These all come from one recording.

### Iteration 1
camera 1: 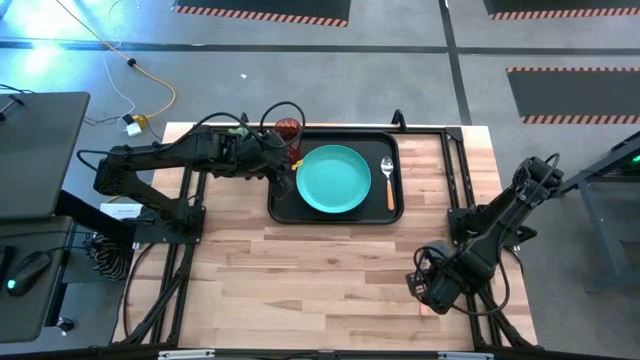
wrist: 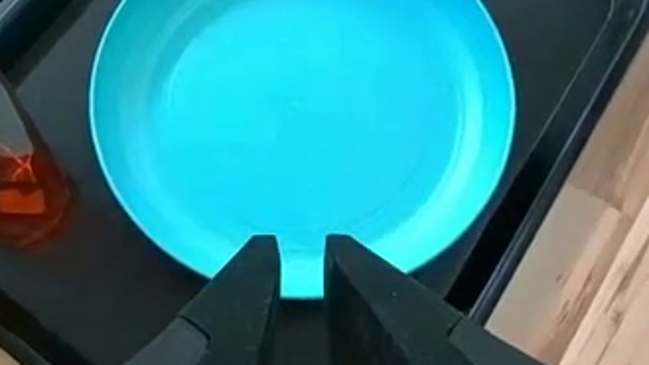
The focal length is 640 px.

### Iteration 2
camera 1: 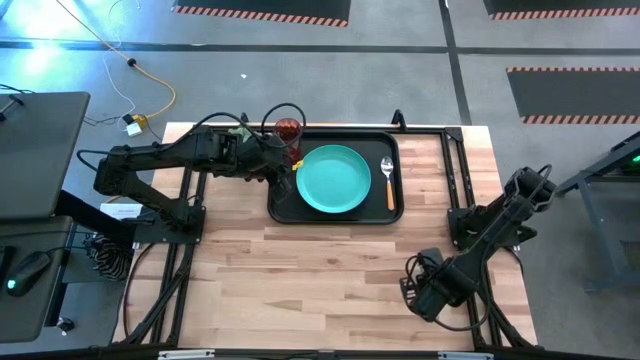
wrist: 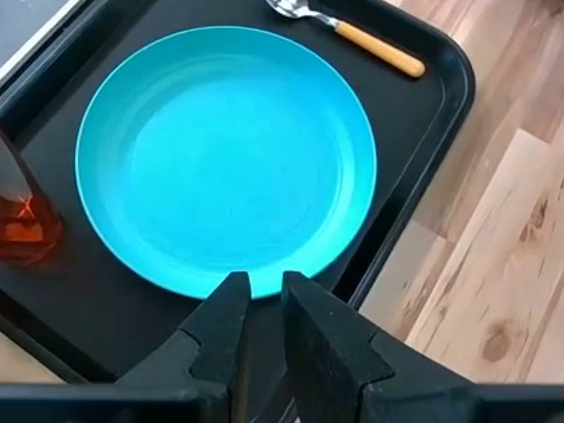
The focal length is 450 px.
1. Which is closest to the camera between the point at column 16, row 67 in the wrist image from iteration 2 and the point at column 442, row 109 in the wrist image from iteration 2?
point at column 16, row 67 in the wrist image from iteration 2
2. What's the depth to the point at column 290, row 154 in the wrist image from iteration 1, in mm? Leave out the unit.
400
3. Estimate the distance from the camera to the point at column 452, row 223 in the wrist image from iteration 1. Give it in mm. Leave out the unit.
373
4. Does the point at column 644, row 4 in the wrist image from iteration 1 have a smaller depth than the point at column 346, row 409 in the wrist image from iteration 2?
No
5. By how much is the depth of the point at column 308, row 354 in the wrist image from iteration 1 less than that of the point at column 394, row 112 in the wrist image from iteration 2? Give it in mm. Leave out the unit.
88
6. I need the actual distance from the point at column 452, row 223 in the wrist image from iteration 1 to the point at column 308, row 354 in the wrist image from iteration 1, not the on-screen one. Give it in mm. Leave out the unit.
110
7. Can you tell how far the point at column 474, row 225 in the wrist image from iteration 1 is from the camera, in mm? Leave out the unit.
397
